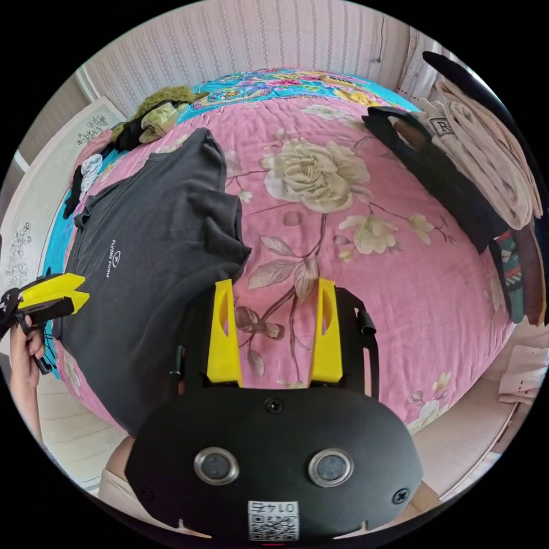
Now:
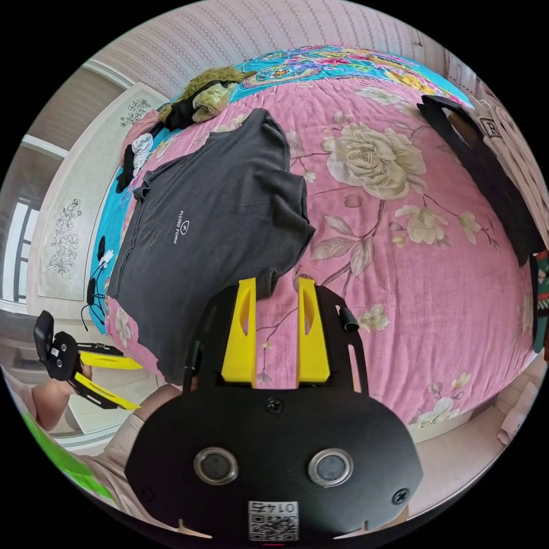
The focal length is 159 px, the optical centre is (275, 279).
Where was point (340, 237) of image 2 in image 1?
[280, 259]
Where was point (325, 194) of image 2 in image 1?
[262, 213]
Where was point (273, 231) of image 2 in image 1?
[204, 259]
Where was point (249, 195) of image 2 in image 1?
[181, 219]
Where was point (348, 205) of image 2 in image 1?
[287, 223]
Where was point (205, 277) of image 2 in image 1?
[136, 317]
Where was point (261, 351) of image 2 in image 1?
hidden
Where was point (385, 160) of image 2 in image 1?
[326, 172]
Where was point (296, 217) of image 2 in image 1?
[229, 239]
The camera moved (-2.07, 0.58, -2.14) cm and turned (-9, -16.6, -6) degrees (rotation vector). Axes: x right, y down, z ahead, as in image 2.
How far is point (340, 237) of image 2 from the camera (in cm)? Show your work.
Same point in image 1: (280, 259)
Lens distortion: small
Without the rotation = (280, 259) rotated by (9, 16.6, 6) degrees = (333, 234)
Disparity in x = 333 - 340 = -7 px, too small to triangulate
Depth by eye ≈ 16.5 cm
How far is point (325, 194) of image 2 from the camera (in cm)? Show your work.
Same point in image 1: (262, 213)
Lens distortion: too large to triangulate
Depth by eye ≈ 18.0 cm
